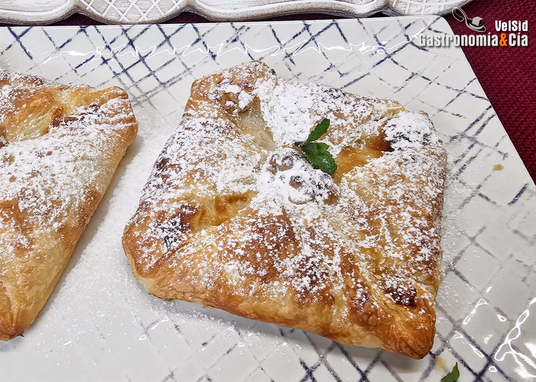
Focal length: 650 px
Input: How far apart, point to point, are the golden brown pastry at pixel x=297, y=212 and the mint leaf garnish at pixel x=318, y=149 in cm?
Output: 2.8 cm.
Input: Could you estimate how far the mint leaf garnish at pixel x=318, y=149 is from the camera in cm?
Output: 24.7 cm.
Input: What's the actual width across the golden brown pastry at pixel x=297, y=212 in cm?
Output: 10.9 cm.
